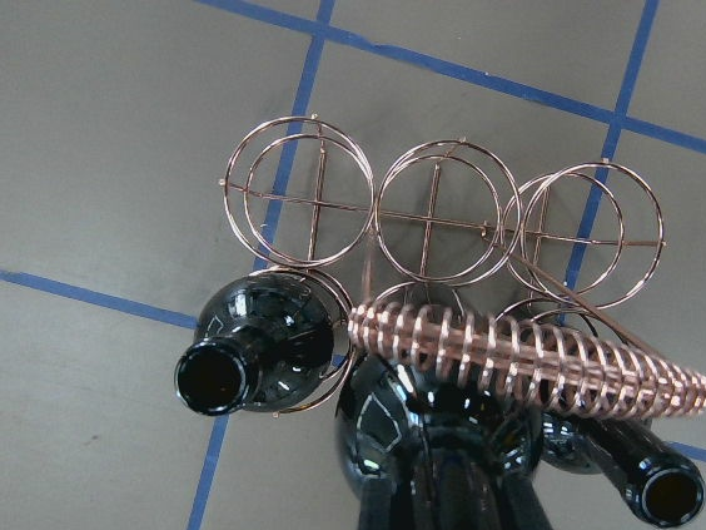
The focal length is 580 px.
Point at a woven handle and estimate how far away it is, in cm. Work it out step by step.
Location: (537, 353)
Edges: (352, 311), (703, 409)
Size in the image = sqrt((703 - 352)^2 + (409 - 311)^2) = 364 px
Real size ≈ 9.3 cm
Depth = focal length * real size / size in the image = 580 * 9.3 / 364 = 14.8 cm
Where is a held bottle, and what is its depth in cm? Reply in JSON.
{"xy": [424, 425], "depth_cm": 16.5}
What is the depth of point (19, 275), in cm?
43.8
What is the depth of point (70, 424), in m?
0.45
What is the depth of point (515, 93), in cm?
43.6
